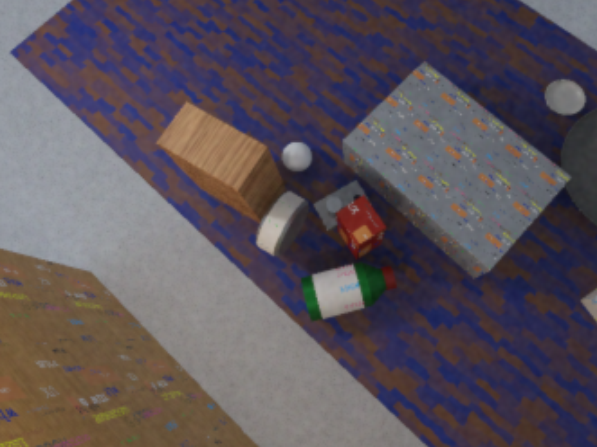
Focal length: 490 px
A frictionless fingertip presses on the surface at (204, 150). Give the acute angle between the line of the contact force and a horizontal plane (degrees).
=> 90
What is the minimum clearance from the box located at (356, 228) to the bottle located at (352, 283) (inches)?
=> 0.3
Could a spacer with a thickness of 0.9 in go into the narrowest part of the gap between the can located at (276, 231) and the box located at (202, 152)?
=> no
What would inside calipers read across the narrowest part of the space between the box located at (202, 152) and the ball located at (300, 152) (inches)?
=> 1.1
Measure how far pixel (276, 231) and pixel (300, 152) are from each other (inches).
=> 5.1
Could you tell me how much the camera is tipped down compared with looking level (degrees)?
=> 76
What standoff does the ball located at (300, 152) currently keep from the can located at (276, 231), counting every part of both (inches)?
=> 1.6
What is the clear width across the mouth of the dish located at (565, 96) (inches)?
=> 2.2
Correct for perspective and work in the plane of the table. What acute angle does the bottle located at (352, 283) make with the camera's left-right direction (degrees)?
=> 13
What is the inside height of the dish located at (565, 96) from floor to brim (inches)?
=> 0.3
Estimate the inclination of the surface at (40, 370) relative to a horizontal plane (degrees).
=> 90
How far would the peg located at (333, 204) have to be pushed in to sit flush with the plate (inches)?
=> 1.3
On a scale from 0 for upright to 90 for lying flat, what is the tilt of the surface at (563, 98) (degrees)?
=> 90
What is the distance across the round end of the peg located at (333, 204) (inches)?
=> 0.8
